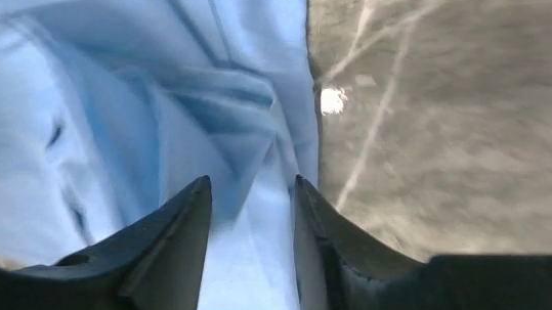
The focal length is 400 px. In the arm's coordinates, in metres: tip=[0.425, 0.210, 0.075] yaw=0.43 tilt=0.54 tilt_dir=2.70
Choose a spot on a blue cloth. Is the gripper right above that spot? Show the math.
Blue cloth: at (119, 48)
Spot straight below the gripper: (289, 136)
Error right in the image ≈ -0.088 m
Error up in the image ≈ 0.034 m
Image right, in the arm's axes = (cos(yaw), sin(yaw)) = (cos(0.43), sin(0.43)) = (0.909, 0.417)
Image up, in the arm's axes = (-sin(yaw), cos(yaw)) = (-0.417, 0.909)
Move = error right × image right + error up × image up = -0.088 × (0.909, 0.417) + 0.034 × (-0.417, 0.909) = (-0.094, -0.006) m
Target = tip + move = (0.425, 0.210) + (-0.094, -0.006) = (0.331, 0.204) m
Length of the move = √((-0.094)² + (-0.006)²) = 0.094 m
Lined up (within 0.02 m)? 0.094 ≥ 0.02, so no
